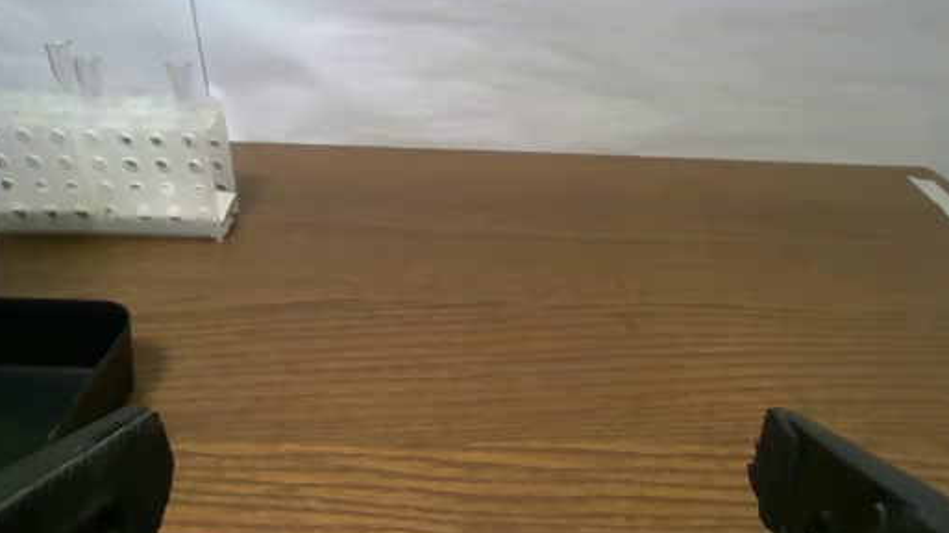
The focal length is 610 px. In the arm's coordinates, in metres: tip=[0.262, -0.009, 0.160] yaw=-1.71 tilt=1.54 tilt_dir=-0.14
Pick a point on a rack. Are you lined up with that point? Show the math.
Rack: pixel (89, 167)
Where the gripper would land if lowered straight down: below the image
Error right in the image ≈ -0.265 m
Error up in the image ≈ 0.325 m
Image right, in the arm's axes = (cos(yaw), sin(yaw)) = (cos(-1.71), sin(-1.71)) = (-0.139, -0.990)
Image up, in the arm's axes = (-sin(yaw), cos(yaw)) = (0.990, -0.139)
Move = error right × image right + error up × image up = -0.265 × (-0.139, -0.990) + 0.325 × (0.990, -0.139) = (0.359, 0.217) m
Goal = tip + move = (0.262, -0.009) + (0.359, 0.217) = (0.621, 0.208) m
Length of the move = √(0.359² + 0.217²) = 0.419 m
Lined up (within 0.02 m)? 0.419 ≥ 0.02, so no
